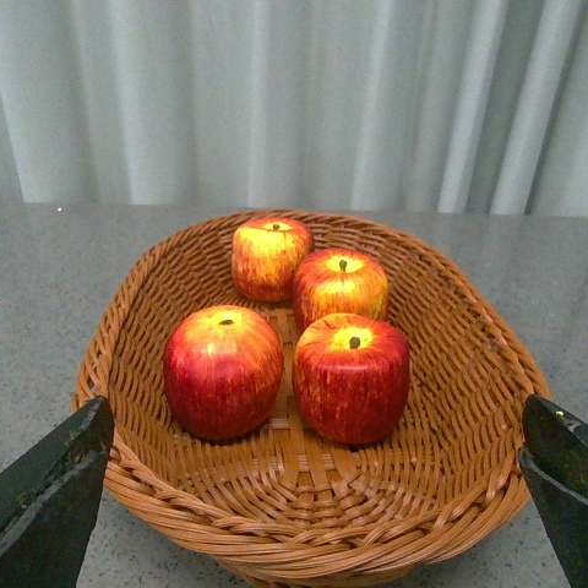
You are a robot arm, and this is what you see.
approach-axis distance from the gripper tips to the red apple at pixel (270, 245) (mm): 272
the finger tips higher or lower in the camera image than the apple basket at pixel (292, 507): higher
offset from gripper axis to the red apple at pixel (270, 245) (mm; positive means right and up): (-5, -83)
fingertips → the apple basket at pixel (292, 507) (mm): 158
